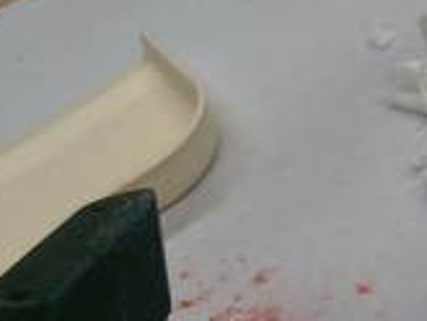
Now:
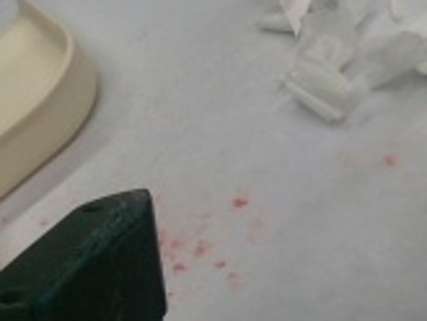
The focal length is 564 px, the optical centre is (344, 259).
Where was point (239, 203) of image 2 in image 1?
[362, 289]
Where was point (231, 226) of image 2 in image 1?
[353, 313]
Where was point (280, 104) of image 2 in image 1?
[410, 189]
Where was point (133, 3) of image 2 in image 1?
[257, 61]
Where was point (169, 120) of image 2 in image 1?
[290, 187]
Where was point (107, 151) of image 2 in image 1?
[222, 210]
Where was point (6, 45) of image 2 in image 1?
[128, 87]
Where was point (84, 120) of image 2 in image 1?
[201, 174]
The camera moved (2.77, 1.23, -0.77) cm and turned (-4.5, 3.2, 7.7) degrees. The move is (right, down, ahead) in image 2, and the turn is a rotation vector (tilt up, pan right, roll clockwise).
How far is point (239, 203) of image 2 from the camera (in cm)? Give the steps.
Match in image 1: (362, 289)
Lens distortion: small
Without the rotation = (362, 289) rotated by (4.5, -3.2, -7.7) degrees = (331, 244)
Shift in x = 331 - 239 = 92 px
Pixels from centre = 331 - 344 = -13 px
Depth = (focal length * move right - pixels from centre * move ahead) / shift = (564 * 2.77 - (-13) * (-0.77)) / 92 = (1562.28 - 10.01) / 92 = 1552.27 / 92 = 16.9 cm
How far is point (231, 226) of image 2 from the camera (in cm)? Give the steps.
Match in image 1: (353, 313)
Lens distortion: small
Without the rotation = (353, 313) rotated by (4.5, -3.2, -7.7) degrees = (326, 269)
Shift in x = 326 - 231 = 95 px
Pixels from centre = 326 - 344 = -18 px
Depth = (focal length * move right - pixels from centre * move ahead) / shift = (564 * 2.77 - (-18) * (-0.77)) / 95 = (1562.28 - 13.86) / 95 = 1548.42 / 95 = 16.3 cm
